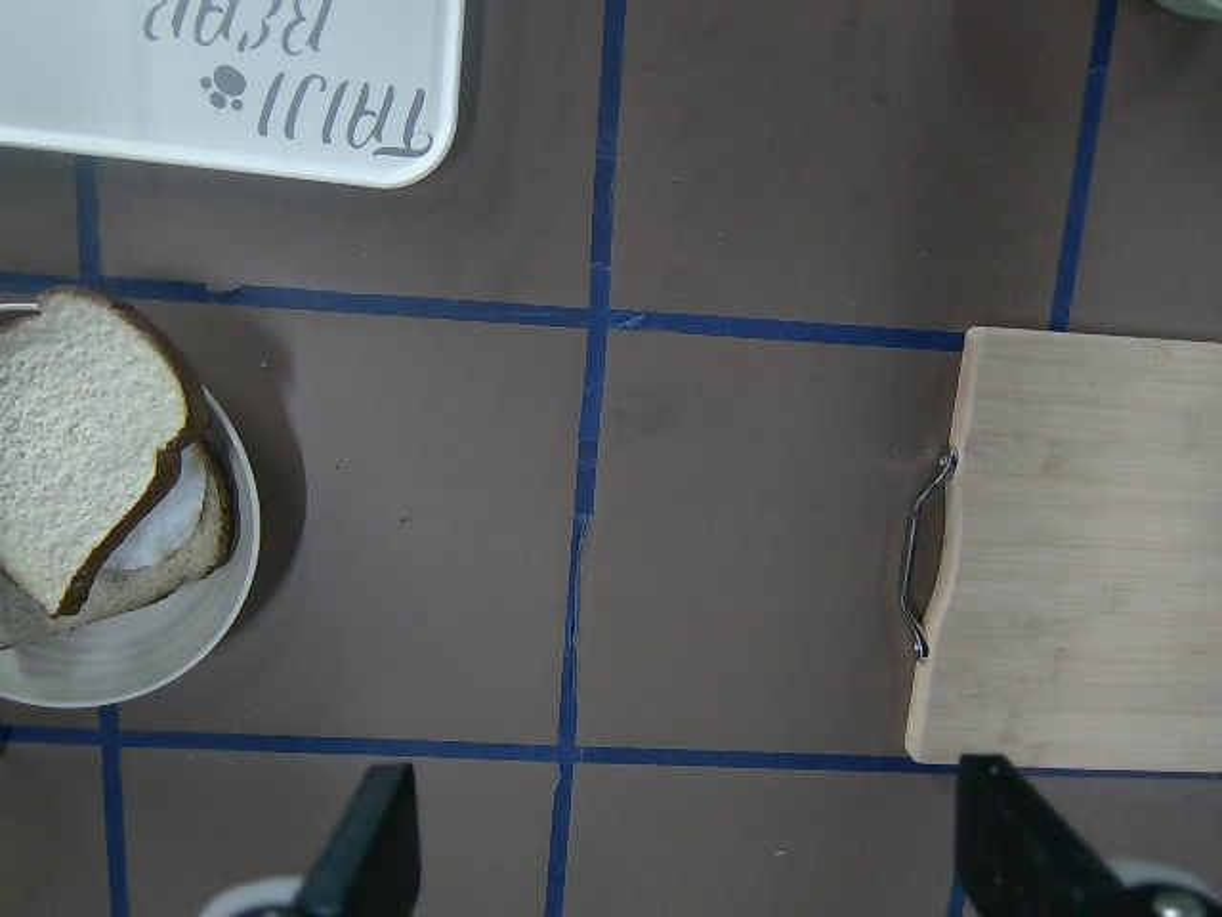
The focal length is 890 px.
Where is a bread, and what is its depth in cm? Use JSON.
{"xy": [104, 409], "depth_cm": 39.7}
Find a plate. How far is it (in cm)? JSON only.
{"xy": [111, 660], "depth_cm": 45.1}
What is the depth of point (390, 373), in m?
0.444
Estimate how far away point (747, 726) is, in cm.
49.4
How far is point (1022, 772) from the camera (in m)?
0.504
